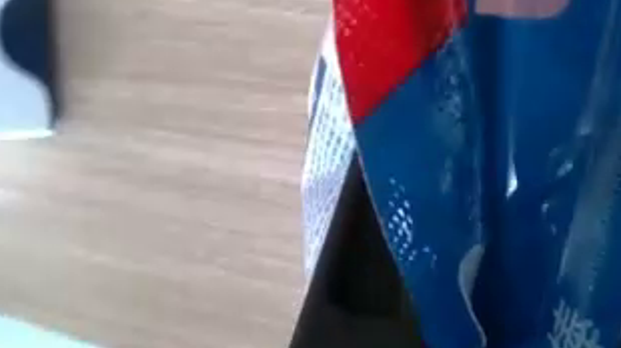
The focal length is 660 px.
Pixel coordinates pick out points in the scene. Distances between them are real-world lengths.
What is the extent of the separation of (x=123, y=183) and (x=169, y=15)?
9.0 cm

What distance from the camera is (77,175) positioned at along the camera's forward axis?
0.368 m

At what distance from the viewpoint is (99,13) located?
351 mm

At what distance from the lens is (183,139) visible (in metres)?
0.333

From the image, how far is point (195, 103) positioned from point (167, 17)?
4.5 cm

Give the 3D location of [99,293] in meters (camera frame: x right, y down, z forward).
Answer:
(-0.112, 0.064, 0.371)

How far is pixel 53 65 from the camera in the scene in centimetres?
37.0

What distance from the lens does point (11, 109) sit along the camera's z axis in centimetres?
35.2

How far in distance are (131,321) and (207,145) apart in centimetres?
10.8

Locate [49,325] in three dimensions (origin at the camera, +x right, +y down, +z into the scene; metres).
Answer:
(-0.145, 0.085, 0.392)

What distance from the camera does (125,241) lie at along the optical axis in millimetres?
358

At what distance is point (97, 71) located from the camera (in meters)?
0.355

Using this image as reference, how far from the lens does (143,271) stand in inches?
13.94

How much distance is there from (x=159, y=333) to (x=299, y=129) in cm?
13.6
